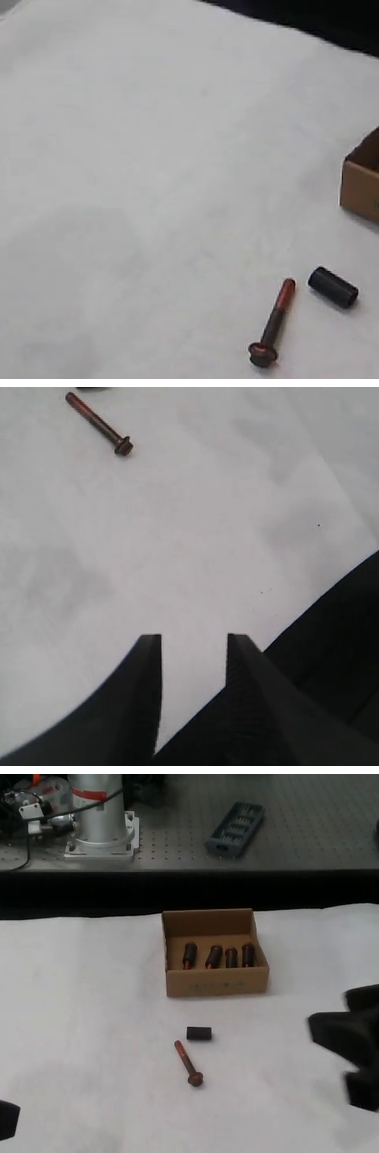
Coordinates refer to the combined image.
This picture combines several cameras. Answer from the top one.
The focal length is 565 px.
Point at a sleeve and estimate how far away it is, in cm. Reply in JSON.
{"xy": [333, 290], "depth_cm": 38.6}
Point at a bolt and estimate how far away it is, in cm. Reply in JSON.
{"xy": [273, 322], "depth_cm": 37.6}
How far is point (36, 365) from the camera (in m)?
0.38
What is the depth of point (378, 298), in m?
0.39
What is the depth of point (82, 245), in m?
0.44
